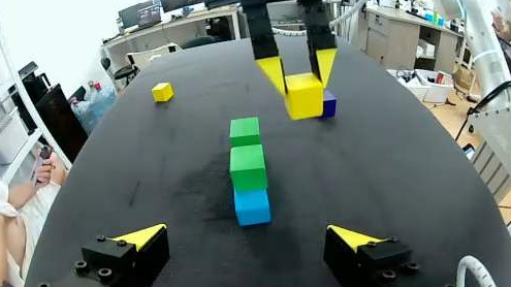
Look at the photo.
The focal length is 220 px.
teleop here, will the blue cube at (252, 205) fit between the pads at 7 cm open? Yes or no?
Yes
